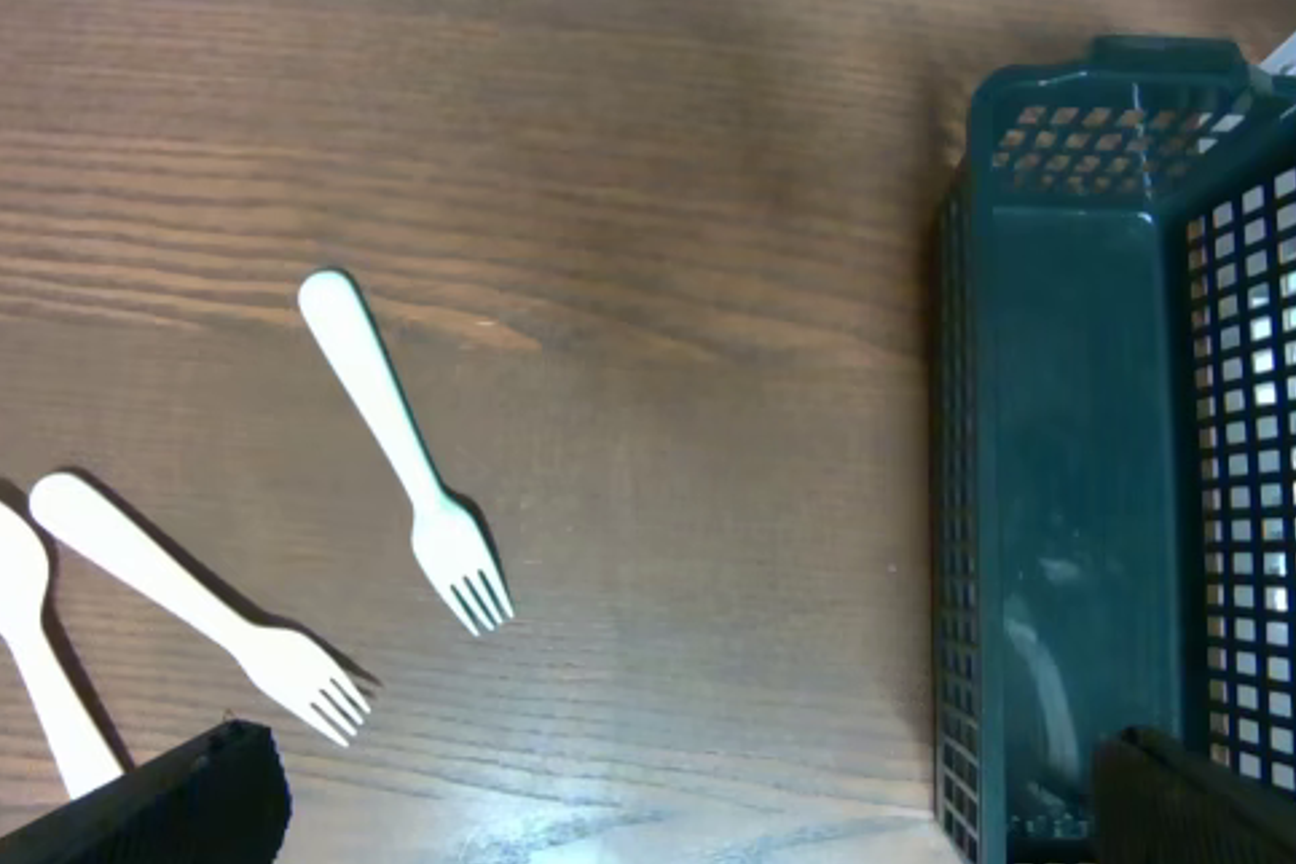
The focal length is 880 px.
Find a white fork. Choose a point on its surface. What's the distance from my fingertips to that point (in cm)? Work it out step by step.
Where the fingertips would meet: pixel (669, 771), depth ≈ 9.5 cm
White fork: pixel (452, 551), depth ≈ 34.3 cm
Ahead = object depth - fingertip depth = 34.3 - 9.5 = 24.8 cm
Right of the fingertips ≈ -8.8 cm
Down from the fingertips ≈ 0.1 cm
Total distance = sqrt(ahead^2 + right^2 + down^2) = sqrt(24.8^2 + (-8.8)^2 + 0.1^2) = 26.3 cm
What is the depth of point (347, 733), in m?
0.341
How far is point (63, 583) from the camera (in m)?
0.342
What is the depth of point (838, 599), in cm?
35.5
